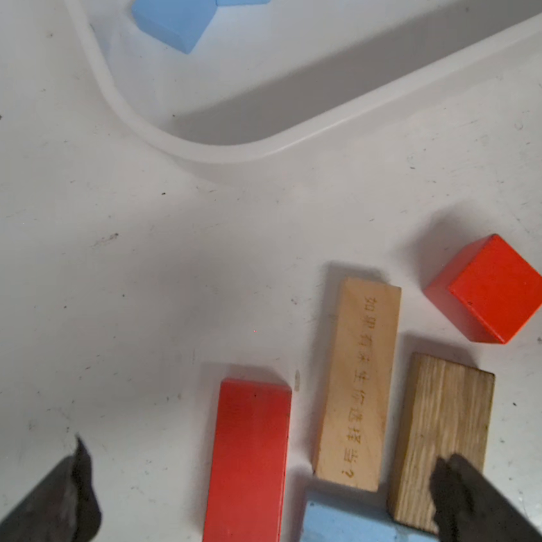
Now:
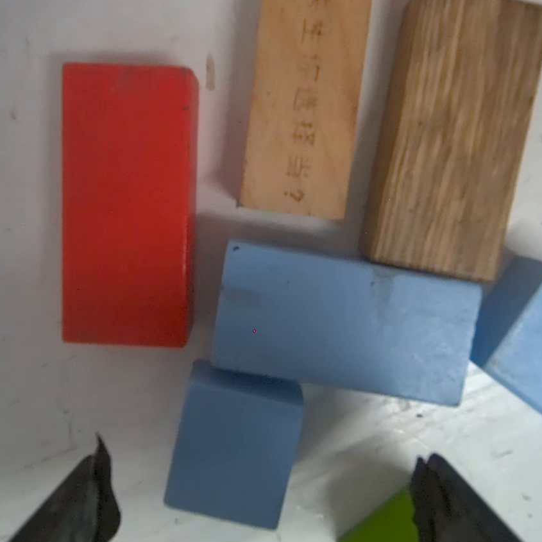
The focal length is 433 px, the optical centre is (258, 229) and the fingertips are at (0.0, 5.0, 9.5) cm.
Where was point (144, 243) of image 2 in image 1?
[258, 496]
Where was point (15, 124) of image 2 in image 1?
[179, 401]
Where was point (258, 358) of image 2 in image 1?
out of view
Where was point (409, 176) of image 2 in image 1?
[416, 468]
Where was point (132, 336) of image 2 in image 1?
out of view
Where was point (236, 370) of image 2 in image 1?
out of view
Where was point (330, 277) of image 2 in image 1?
[368, 530]
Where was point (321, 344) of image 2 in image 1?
out of view
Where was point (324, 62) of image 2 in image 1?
[366, 394]
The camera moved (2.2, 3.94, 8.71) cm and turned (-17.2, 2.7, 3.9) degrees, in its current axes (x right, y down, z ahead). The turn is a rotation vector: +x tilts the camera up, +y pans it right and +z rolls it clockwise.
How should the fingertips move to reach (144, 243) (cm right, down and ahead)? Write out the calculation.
Same point in image 1: (258, 496)
Lens distortion: small
With the camera's turn undone = (258, 496) rotated by (17.2, -2.7, -3.9) degrees = (251, 341)
Parallax in x = 251 − 144 = 107 px
Pixels from centre = 251 − 258 = -7 px
Depth = (focal length × move right − pixels from centre × move ahead) ÷ parallax = (433 × 2.2 − (-7) × 8.71) ÷ 107 = (952.6 − (-60.97)) ÷ 107 = 1013.57 ÷ 107 = 9.5 cm
Right of the camera = (x − centre x) × depth ÷ focal length = (144 − 258) × 9.5 ÷ 433 = -2.5 cm
Down from the camera = (y − centre y) × depth ÷ focal length = (243 − 229) × 9.5 ÷ 433 = 0.3 cm
Offset = (right, down, depth) − fingertips = (-2.5, 0.3, 9.5) − (0.0, 5.0, 9.5) = (-2.5, -4.7, 0.0) cm
Between the fingers? no
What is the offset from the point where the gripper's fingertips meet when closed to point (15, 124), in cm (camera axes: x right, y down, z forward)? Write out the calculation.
Same point in image 1: (179, 401)
Lens distortion: small
With the camera's turn undone = (179, 401) rotated by (17.2, -2.7, -3.9) degrees = (171, 269)
Parallax in x = 171 − 15 = 156 px
Pixels from centre = 171 − 258 = -87 px
Depth = (focal length × move right − pixels from centre × move ahead) ÷ parallax = (433 × 2.2 − (-87) × 8.71) ÷ 156 = (952.6 − (-757.77)) ÷ 156 = 1710.37 ÷ 156 = 11.0 cm
Right of the camera ≈ -6.2 cm
Down from the camera ≈ -2.5 cm
Offset = (right, down, depth) − fingertips = (-6.2, -2.5, 11.0) − (0.0, 5.0, 9.5) = (-6.2, -7.5, 1.5) cm
Between the fingers? no
